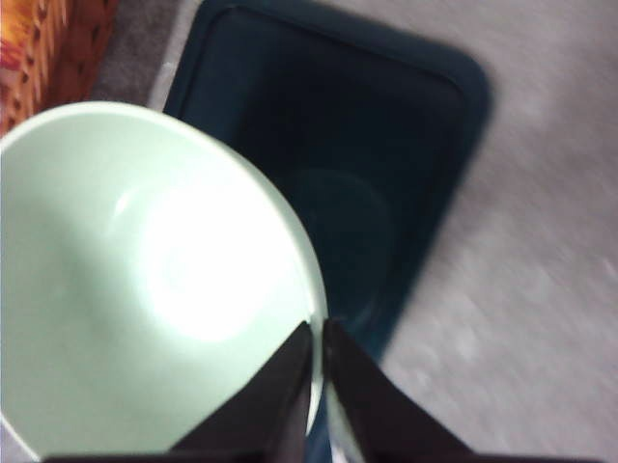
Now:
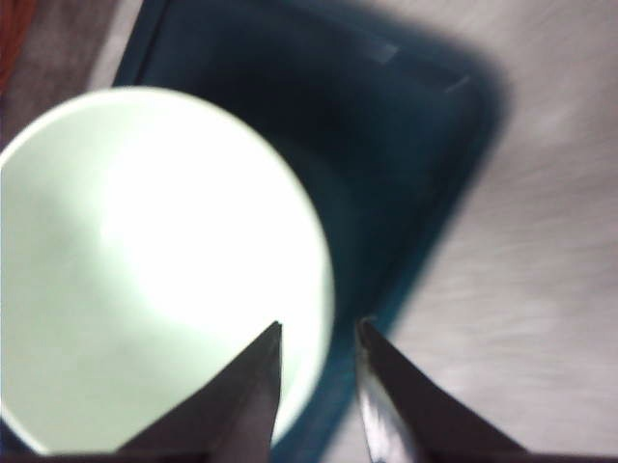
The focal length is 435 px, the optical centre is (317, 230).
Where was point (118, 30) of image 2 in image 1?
[170, 57]
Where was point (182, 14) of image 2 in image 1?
[220, 41]
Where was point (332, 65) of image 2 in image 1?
[343, 72]
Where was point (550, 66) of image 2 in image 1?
[534, 58]
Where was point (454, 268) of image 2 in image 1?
[457, 243]
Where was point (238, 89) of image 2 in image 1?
[266, 98]
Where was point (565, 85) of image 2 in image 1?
[549, 74]
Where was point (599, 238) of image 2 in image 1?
[589, 210]
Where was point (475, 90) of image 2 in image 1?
[466, 84]
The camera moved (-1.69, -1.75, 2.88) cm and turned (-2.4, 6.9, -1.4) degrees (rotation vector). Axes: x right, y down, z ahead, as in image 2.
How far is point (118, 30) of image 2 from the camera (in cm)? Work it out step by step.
Same point in image 1: (170, 57)
Lens distortion: small
With the camera's turn undone = (170, 57) rotated by (2.4, -6.9, 1.4) degrees = (110, 22)
Parallax in x = 110 - 118 = -8 px, too small to triangulate
Depth by eye ≈ 19.3 cm
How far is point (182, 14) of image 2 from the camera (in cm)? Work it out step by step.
Same point in image 1: (220, 41)
Lens distortion: small
With the camera's turn undone = (220, 41) rotated by (2.4, -6.9, 1.4) degrees = (166, 9)
Parallax in x = 166 - 182 = -16 px
Pixels from centre = 166 - 317 = -151 px
Depth = (focal length × move right - pixels from centre × move ahead) / parallax = (435 × (-1.69) - (-151) × 2.88) / (-16) = (-735.15 - (-434.88)) / (-16) = -300.27 / (-16) = 18.8 cm
